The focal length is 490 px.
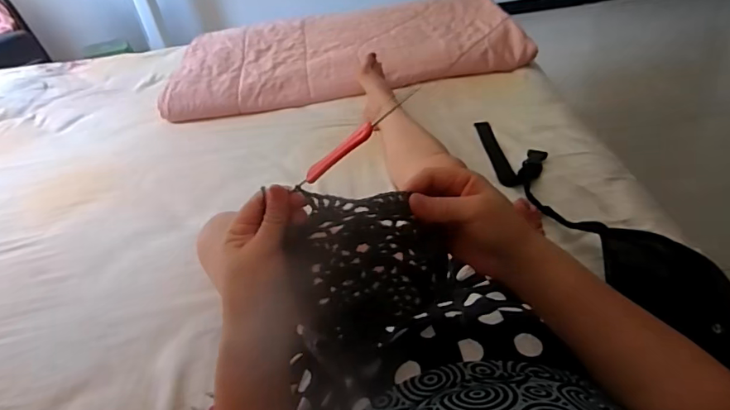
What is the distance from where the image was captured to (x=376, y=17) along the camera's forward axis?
4.957ft

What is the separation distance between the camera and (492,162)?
3.033ft

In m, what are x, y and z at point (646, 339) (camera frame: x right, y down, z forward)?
(0.196, 0.094, 0.328)

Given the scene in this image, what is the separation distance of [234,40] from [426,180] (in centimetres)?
122.0

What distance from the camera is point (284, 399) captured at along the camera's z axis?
1.190ft

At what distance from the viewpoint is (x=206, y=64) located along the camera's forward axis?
4.371 feet

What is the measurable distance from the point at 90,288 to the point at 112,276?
0.118ft

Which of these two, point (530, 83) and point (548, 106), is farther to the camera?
point (530, 83)

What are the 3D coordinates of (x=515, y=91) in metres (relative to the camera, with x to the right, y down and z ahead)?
(0.351, -0.265, 1.134)

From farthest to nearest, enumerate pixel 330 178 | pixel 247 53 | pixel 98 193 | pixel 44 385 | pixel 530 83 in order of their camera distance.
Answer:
pixel 247 53
pixel 530 83
pixel 98 193
pixel 330 178
pixel 44 385

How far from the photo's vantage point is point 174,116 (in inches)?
47.61

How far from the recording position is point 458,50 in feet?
4.035

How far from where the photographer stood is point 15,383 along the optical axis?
2.209ft

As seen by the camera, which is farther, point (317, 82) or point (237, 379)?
point (317, 82)

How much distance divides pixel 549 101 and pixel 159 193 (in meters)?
0.867

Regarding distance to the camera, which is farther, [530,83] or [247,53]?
[247,53]

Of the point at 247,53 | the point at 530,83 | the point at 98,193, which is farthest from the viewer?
the point at 247,53

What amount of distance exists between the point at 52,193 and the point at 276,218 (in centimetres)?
90.2

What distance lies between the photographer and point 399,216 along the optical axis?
0.368m

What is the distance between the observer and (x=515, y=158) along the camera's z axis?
0.931 metres

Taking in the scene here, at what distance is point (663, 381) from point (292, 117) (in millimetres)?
1041

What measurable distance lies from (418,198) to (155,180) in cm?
85.1

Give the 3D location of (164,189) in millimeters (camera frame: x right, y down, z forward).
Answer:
(-409, -31, 1033)
